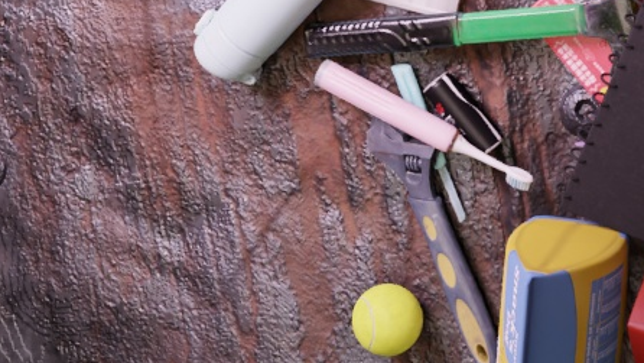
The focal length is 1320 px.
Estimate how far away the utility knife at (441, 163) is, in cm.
122.6
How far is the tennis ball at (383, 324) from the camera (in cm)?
123.0
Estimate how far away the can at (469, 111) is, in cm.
120.5
